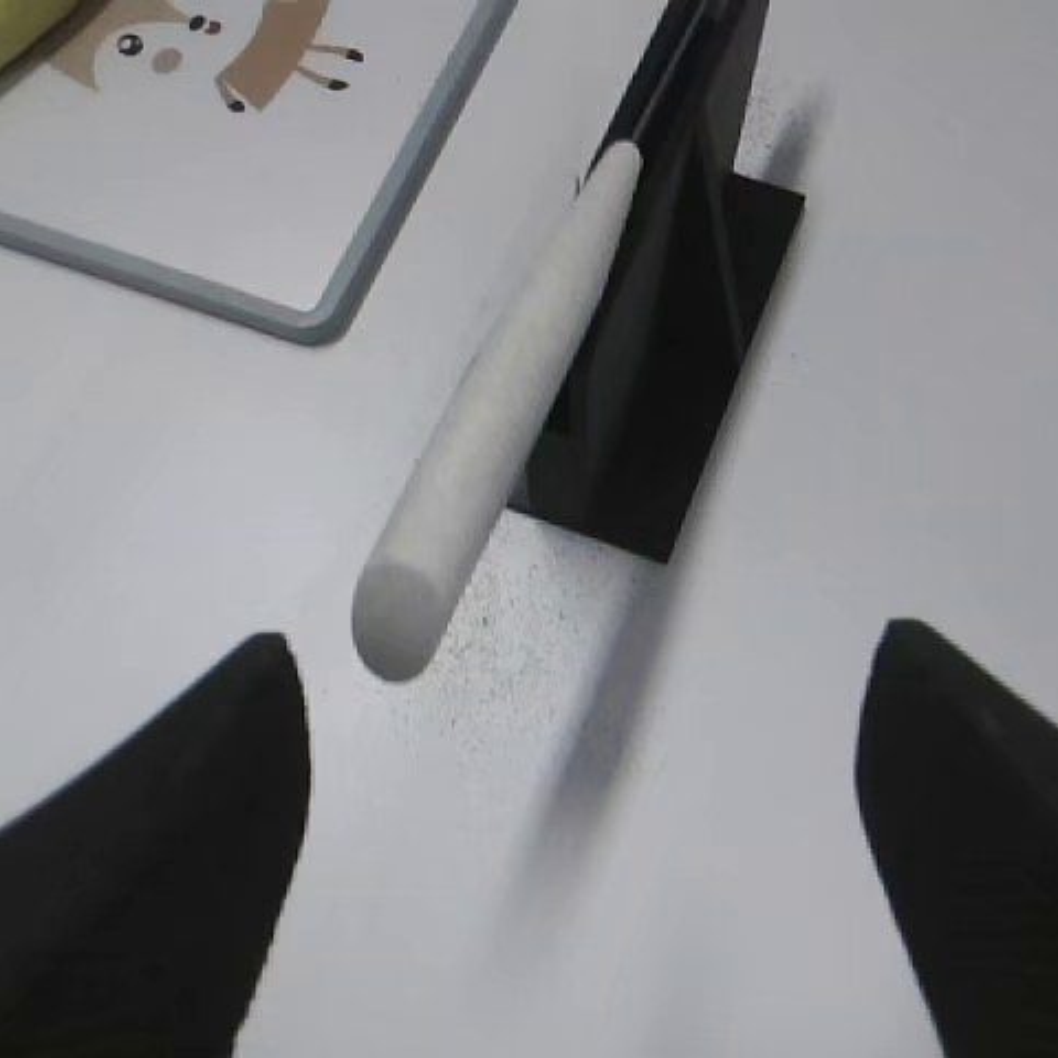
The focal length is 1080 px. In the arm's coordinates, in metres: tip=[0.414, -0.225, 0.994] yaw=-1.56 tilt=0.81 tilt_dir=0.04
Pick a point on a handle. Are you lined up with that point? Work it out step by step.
Handle: pixel (424, 560)
Where the gripper would land if it went straight down: (604, 848)
Error right in the picture ≈ -0.032 m
Error up in the picture ≈ 0.040 m
Picture right, in the arm's axes = (cos(yaw), sin(yaw)) = (cos(-1.56), sin(-1.56)) = (0.011, -1.000)
Picture up, in the arm's axes = (-sin(yaw), cos(yaw)) = (1.000, 0.011)
Move = error right * picture right + error up * picture up = -0.032 * (0.011, -1.000) + 0.040 * (1.000, 0.011) = (0.040, 0.032) m
New position = tip + move = (0.414, -0.225) + (0.040, 0.032) = (0.454, -0.193) m
Distance to move = sqrt(0.040^2 + 0.032^2) = 0.051 m
Lined up (within 0.02 m)? 0.051 >= 0.02, so no
